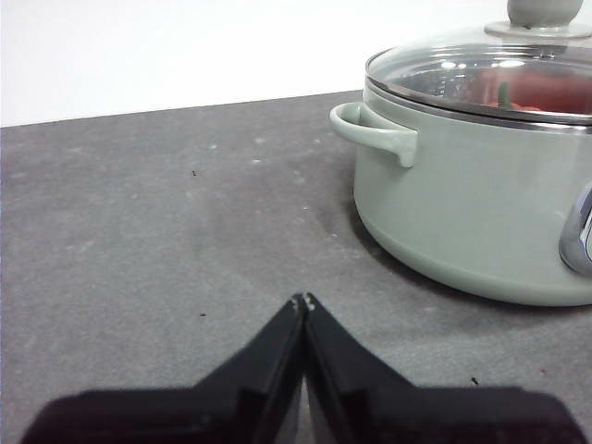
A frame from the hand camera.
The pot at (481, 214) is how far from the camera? 251 millimetres.
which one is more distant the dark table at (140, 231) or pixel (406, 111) The dark table at (140, 231).
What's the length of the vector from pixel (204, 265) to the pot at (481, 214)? 214 millimetres.
